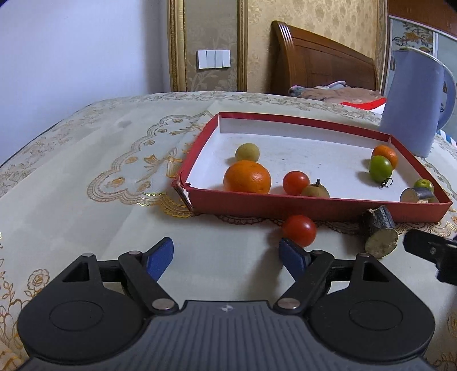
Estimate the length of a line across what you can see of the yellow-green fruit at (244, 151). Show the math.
True size ≈ 2.9 cm
Opposite edges: (235, 151), (260, 152)
Size in the image = √((260 − 235)² + (152 − 151)²) = 25 px
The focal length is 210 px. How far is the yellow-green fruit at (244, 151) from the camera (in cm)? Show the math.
Distance from the camera = focal length × true size ÷ size in the image = 210 × 2.9 ÷ 25 = 24.4 cm
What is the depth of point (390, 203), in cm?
15.3
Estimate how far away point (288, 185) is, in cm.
20.2
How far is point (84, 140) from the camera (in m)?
0.340
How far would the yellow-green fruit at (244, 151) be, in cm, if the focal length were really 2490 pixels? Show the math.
Distance from the camera = focal length × true size ÷ size in the image = 2490 × 2.9 ÷ 25 = 288.8 cm
